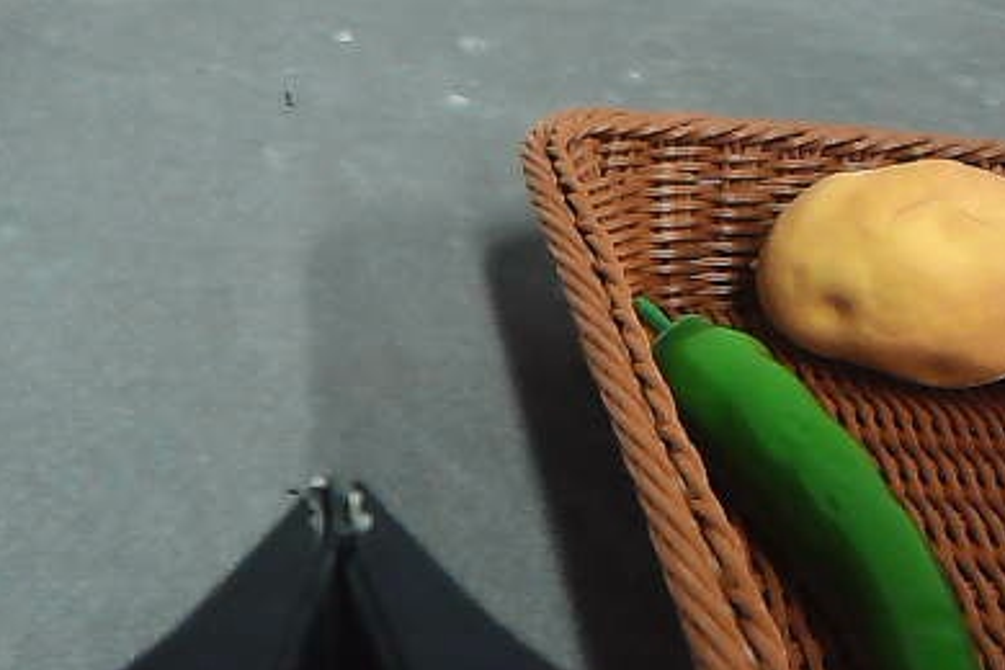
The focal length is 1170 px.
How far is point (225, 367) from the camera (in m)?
0.340
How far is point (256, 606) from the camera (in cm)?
9.9
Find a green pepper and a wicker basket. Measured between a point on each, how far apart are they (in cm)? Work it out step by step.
Green pepper: at (820, 516), depth ≈ 26.0 cm
Wicker basket: at (630, 336), depth ≈ 26.6 cm
Gap in the image plane ≈ 5.7 cm
Depth gap = 26.6 - 26.0 = 0.6 cm
Total distance = √(gap in the image plane² + depth gap²) = √(5.7² + 0.6²) = 5.7 cm
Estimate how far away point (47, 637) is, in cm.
25.4
